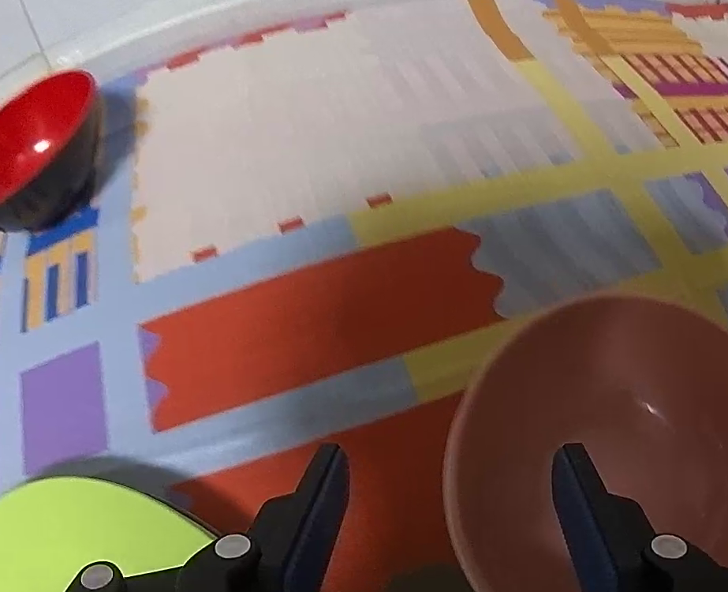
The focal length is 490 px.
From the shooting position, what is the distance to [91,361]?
0.708ft

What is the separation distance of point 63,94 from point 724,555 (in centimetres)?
42.2

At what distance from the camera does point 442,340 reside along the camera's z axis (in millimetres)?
209

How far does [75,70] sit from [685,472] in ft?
1.277

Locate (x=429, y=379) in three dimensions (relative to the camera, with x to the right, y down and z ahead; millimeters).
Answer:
(27, 35, 201)

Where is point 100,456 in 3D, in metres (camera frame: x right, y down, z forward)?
(-0.125, 0.069, 0.192)

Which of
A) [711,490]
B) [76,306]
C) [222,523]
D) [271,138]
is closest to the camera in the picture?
[711,490]

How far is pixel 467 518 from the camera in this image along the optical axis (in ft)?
0.408

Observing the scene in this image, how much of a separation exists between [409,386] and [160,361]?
11.7 centimetres

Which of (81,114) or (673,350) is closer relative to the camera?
(673,350)

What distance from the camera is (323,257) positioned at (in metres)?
0.235

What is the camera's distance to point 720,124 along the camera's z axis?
11.21 inches

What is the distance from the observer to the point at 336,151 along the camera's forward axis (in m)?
0.271

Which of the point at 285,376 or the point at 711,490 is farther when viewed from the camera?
the point at 285,376

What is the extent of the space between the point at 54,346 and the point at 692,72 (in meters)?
0.509

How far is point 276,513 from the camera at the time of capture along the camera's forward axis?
89 mm

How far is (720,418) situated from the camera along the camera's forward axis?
0.139m
